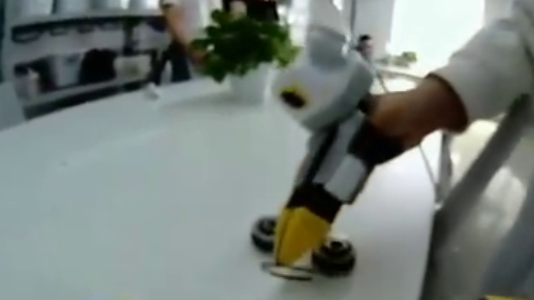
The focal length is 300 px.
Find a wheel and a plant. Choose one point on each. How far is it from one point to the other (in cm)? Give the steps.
Wheel: at (335, 259), depth ≈ 25.7 cm
Plant: at (237, 44), depth ≈ 83.8 cm
Gap in the image plane ≈ 50.0 cm
Depth gap = 83.8 - 25.7 = 58.1 cm
Total distance = sqrt(gap in the image plane^2 + depth gap^2) = sqrt(50.0^2 + 58.1^2) = 76.7 cm
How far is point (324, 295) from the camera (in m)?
0.238
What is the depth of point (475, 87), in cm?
28.1
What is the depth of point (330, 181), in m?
0.222
